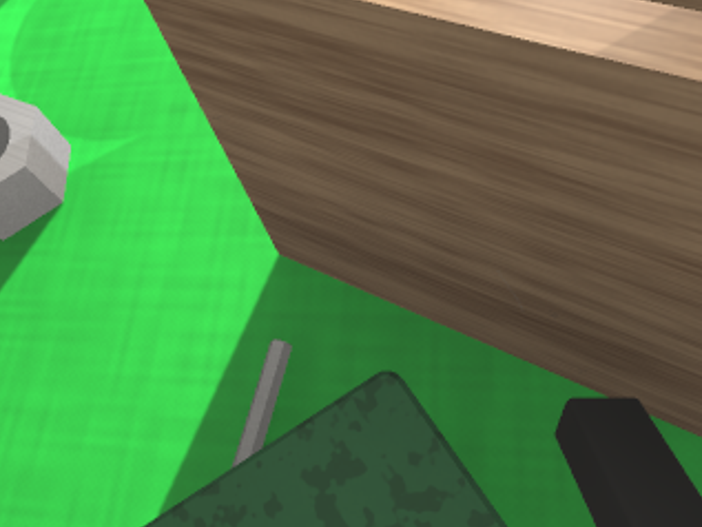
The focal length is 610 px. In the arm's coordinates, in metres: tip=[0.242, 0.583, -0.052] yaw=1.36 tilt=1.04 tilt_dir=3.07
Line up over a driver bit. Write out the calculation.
Driver bit: pixel (264, 401)
Spot straight below the gripper: (282, 453)
Error right in the picture ≈ -0.003 m
Error up in the picture ≈ 0.010 m
Picture right, in the arm's axes = (cos(yaw), sin(yaw)) = (cos(1.36), sin(1.36)) = (0.209, 0.978)
Picture up, in the arm's axes = (-sin(yaw), cos(yaw)) = (-0.978, 0.209)
Move = error right × picture right + error up × picture up = -0.003 × (0.209, 0.978) + 0.010 × (-0.978, 0.209) = (-0.010, -0.001) m
New position = tip + move = (0.242, 0.583) + (-0.010, -0.001) = (0.232, 0.582) m
Distance to move = √((-0.010)² + (-0.001)²) = 0.010 m
Lined up before moving (within 0.02 m)? 0.010 < 0.02, so yes
